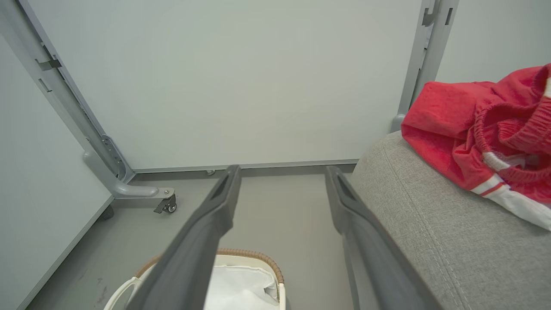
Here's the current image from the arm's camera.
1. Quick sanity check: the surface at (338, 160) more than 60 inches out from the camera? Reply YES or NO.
NO
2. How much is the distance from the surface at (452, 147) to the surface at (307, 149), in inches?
~18.2 inches
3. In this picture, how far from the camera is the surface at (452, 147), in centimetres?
~26.1 centimetres
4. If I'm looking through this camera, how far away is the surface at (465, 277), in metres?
~0.178 metres
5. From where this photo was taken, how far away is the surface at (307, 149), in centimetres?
~70.8 centimetres
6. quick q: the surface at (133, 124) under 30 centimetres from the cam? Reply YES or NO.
NO
